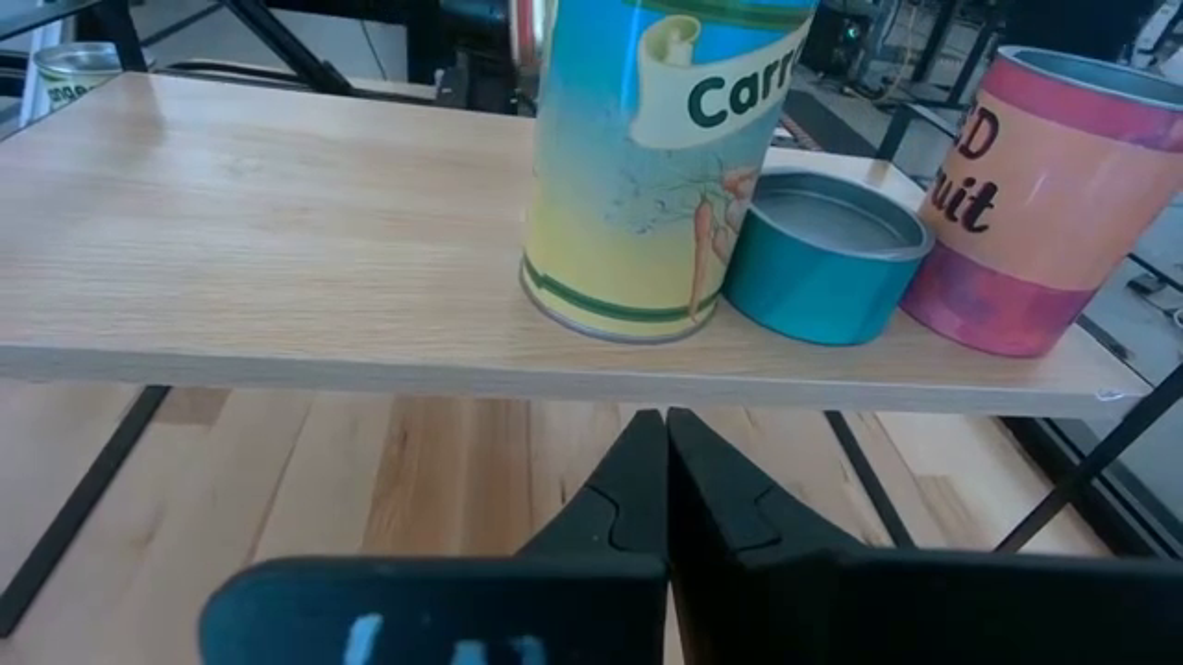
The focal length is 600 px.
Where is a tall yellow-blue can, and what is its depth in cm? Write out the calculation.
Pixel: (647, 169)
Endpoints: (534, 151), (756, 175)
Apparent size = √((756 − 534)² + (175 − 151)²) = 223 px
Physical size ≈ 6.2 cm
Depth = focal length × physical size ÷ apparent size = 600 × 6.2 ÷ 223 = 16.7 cm
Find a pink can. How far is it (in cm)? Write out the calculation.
Pixel: (1045, 193)
Endpoints: (980, 347), (1115, 66)
Apparent size = √((1115 − 980)² + (347 − 66)²) = 312 px
Physical size ≈ 9.9 cm
Depth = focal length × physical size ÷ apparent size = 600 × 9.9 ÷ 312 = 19.0 cm
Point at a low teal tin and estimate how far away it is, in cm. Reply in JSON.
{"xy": [823, 250], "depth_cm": 17.7}
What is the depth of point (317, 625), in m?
0.035
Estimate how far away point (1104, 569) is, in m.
0.034
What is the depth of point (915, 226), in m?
0.202
